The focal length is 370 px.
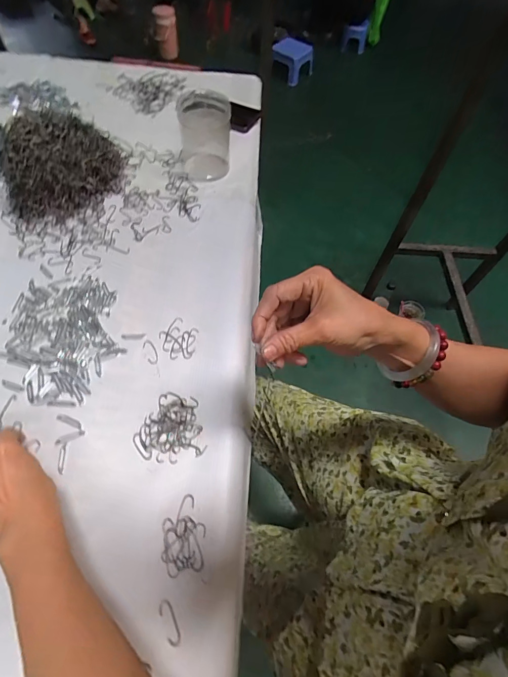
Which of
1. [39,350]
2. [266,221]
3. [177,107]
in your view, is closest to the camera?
[39,350]

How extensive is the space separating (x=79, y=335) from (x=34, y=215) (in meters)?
0.248

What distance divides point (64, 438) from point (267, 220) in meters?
1.547

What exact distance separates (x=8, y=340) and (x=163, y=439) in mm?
254

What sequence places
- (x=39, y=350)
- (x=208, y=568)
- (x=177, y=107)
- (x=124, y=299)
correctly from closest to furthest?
(x=208, y=568)
(x=39, y=350)
(x=124, y=299)
(x=177, y=107)

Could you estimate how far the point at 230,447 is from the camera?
17.53 inches

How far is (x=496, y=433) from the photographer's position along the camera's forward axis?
1.132ft

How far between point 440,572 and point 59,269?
1.909 ft

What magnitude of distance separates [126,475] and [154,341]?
17.6 centimetres

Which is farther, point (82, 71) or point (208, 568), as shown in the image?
point (82, 71)

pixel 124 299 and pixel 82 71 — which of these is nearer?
pixel 124 299

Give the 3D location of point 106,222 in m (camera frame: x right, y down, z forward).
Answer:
(-0.244, -0.191, 0.614)

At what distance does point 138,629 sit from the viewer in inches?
13.82

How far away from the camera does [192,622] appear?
35.8cm

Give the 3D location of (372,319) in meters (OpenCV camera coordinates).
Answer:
(0.098, -0.016, 0.308)

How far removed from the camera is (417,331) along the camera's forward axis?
13.06 inches

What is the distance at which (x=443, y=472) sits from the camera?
0.410 meters

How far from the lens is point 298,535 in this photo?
60.6 cm

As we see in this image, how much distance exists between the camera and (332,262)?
176.5cm

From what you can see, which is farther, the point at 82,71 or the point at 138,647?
the point at 82,71

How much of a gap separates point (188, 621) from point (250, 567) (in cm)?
25.3

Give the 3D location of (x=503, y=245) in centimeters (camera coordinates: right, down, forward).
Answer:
(85.7, -32.0, 127.4)

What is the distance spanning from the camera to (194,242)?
613 millimetres
